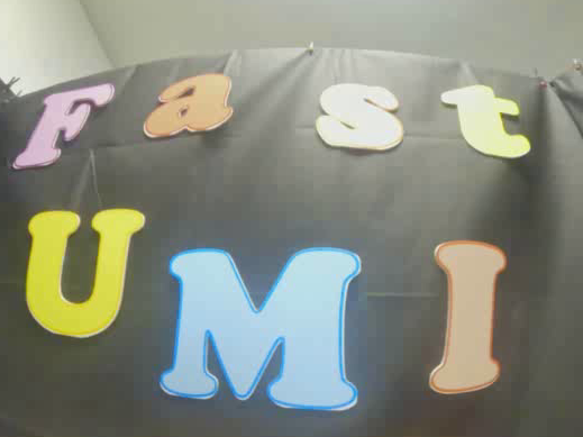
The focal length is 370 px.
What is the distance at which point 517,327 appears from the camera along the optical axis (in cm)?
55.7

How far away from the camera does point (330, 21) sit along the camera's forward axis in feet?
5.673

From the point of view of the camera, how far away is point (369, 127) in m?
0.792

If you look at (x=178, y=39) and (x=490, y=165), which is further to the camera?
(x=178, y=39)

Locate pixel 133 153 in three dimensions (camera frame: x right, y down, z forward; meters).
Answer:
(-0.367, -0.188, 0.785)

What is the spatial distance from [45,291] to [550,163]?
1.186 m

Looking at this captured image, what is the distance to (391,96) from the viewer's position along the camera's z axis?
872 mm

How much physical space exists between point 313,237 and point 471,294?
31.4 cm

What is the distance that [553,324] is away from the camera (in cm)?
54.0

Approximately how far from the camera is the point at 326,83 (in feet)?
3.014

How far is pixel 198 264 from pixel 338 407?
373 millimetres

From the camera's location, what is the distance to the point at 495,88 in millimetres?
918

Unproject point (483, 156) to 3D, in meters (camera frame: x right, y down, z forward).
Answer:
(0.432, -0.182, 0.743)

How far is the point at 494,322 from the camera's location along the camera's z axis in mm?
566

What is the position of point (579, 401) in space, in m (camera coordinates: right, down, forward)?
(0.575, 0.373, 0.456)

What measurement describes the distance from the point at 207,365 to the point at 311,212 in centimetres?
36.5

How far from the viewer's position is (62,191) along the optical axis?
28.77 inches

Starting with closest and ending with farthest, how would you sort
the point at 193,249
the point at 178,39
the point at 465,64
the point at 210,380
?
1. the point at 210,380
2. the point at 193,249
3. the point at 465,64
4. the point at 178,39

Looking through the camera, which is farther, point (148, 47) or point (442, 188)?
point (148, 47)

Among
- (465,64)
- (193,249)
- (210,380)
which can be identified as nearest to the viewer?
(210,380)

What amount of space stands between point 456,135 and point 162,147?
26.73 inches

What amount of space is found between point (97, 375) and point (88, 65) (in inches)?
79.81

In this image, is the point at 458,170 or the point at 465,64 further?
the point at 465,64
